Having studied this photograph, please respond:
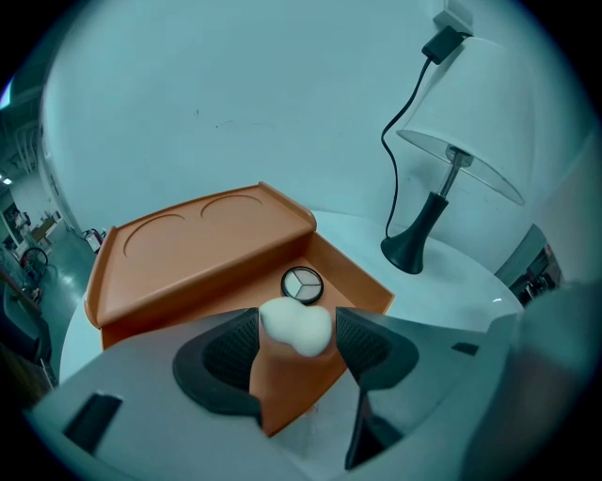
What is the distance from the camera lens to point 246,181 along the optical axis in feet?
1.038

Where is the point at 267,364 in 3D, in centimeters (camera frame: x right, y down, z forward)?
(-3.0, 11.5, 10.5)

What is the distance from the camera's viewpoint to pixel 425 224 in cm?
19.4

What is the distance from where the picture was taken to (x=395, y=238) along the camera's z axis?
0.249 meters

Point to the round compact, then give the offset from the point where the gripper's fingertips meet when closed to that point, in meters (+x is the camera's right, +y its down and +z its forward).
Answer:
[303, 283], offset (-0.005, -0.004, 0.050)

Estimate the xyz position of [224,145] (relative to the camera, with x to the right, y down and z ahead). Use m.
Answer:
(-0.171, -0.216, 0.261)

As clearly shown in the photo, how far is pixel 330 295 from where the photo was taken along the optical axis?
167 millimetres

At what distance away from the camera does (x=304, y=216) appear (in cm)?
17.4

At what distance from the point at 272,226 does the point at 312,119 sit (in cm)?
23.4

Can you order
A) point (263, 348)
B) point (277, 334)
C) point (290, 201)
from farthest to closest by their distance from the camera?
point (290, 201)
point (263, 348)
point (277, 334)

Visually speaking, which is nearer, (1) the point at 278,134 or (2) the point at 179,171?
(1) the point at 278,134

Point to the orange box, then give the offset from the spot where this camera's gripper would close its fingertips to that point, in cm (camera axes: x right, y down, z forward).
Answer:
(368, 283), offset (6.3, -0.9, 2.8)

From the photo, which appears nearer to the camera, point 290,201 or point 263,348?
point 263,348

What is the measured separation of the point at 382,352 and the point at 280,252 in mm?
127

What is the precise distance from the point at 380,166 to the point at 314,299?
0.302 m

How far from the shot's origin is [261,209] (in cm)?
18.4

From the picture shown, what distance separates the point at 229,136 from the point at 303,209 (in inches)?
10.19

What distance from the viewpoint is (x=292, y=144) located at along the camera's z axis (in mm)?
258

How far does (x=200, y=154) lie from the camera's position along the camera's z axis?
273 millimetres

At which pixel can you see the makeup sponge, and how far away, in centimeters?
(296,326), 8.7 centimeters
